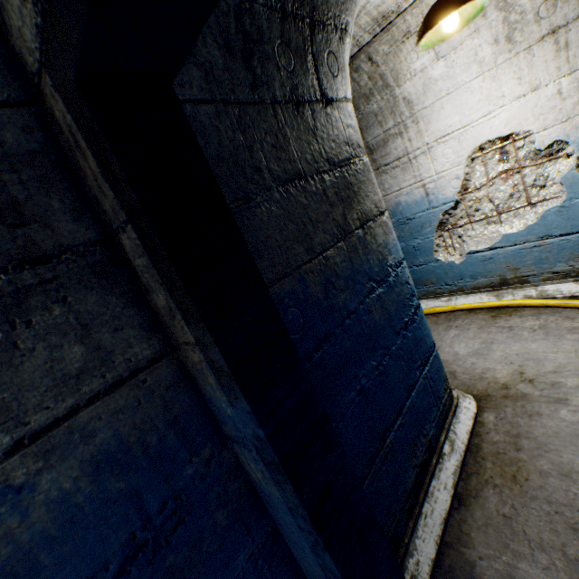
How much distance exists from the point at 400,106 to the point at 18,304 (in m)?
3.61

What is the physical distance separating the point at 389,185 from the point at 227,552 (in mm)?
3661

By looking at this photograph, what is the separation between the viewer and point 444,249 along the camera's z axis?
3461 mm

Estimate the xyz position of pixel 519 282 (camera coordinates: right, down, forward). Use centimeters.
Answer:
(249, -7, 313)

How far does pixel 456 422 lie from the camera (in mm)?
1966

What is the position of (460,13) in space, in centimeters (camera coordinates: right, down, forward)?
(123, -199, 208)

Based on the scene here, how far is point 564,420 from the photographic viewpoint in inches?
70.6

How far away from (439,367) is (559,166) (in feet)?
7.19

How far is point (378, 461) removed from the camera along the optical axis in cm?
138

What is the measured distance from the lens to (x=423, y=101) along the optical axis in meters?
2.94

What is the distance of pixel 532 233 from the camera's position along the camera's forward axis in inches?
113

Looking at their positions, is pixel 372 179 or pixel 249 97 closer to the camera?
pixel 249 97

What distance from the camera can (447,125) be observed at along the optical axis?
2.93 meters

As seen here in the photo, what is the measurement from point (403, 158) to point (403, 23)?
1.19 metres

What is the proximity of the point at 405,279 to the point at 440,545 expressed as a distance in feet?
4.65

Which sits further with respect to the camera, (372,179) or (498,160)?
(498,160)

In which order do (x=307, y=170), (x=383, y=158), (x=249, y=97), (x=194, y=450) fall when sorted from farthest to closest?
1. (x=383, y=158)
2. (x=307, y=170)
3. (x=249, y=97)
4. (x=194, y=450)

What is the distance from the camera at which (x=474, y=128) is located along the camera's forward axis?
2.81m

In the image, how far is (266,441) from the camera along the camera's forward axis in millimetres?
624

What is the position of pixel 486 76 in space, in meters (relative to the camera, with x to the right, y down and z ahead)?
(1.76, -1.91, 2.59)

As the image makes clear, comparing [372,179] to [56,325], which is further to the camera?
[372,179]

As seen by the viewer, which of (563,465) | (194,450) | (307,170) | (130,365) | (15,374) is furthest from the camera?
(563,465)

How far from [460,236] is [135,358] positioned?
3.55 meters
